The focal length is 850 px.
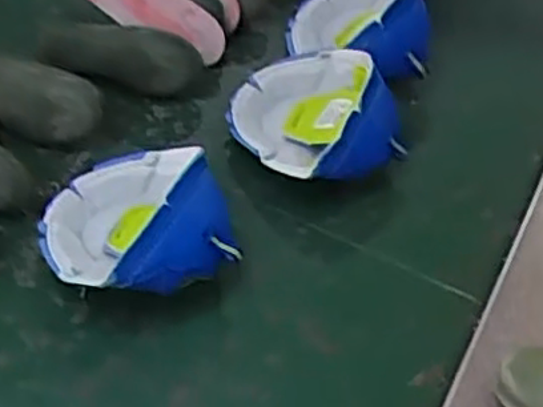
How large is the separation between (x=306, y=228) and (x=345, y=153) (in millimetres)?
65

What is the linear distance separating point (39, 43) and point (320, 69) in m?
0.234

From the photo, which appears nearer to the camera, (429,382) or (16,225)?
(429,382)

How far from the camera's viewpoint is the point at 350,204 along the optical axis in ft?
2.177

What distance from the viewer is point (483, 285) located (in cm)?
62.8

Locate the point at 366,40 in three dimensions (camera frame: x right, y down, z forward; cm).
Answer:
(8.1, -13.9, 73.6)

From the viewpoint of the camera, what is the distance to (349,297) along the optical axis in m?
0.617

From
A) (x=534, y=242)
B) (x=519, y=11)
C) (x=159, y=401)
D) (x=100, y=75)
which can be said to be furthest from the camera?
(x=519, y=11)

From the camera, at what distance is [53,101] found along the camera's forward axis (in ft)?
2.144

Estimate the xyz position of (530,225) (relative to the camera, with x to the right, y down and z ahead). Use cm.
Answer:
(19.6, 1.7, 64.8)

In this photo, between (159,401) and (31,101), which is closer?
(159,401)

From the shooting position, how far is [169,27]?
0.761 metres

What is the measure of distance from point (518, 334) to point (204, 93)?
1.089ft

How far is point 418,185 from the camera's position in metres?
0.684

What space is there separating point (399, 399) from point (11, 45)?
43.5 cm

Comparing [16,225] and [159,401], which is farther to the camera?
[16,225]

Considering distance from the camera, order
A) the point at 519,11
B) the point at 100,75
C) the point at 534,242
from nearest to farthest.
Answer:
the point at 534,242
the point at 100,75
the point at 519,11

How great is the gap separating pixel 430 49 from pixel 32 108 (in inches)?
13.45

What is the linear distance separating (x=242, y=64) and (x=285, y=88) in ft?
0.241

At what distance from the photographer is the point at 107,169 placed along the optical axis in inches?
25.23

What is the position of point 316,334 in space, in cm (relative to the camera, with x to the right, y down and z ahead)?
(3.2, 9.3, 60.0)

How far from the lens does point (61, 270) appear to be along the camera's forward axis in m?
0.581

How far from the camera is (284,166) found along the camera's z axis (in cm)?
66.1
